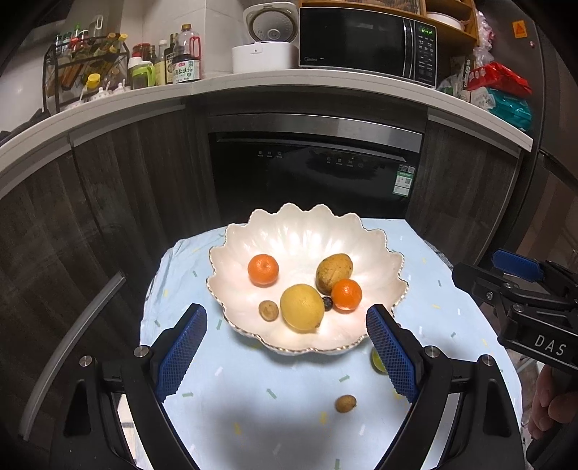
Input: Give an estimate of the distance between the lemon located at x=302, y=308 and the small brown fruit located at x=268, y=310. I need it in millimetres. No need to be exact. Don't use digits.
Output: Fifty millimetres
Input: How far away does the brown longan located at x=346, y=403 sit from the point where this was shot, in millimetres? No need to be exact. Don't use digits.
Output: One hundred ninety-two millimetres
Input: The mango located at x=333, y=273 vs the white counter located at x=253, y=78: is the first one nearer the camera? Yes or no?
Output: Yes
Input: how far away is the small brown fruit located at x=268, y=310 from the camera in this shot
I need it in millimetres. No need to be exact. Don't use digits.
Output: Two hundred eighty-two millimetres
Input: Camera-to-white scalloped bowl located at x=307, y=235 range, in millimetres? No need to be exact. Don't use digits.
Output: Four hundred eleven millimetres
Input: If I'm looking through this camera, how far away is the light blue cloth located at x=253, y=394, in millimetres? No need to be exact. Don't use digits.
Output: Two hundred fifteen millimetres
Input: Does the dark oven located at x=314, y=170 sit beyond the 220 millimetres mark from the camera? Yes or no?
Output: Yes
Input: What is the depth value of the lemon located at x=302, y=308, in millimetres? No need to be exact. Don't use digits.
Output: Two hundred fifty-six millimetres
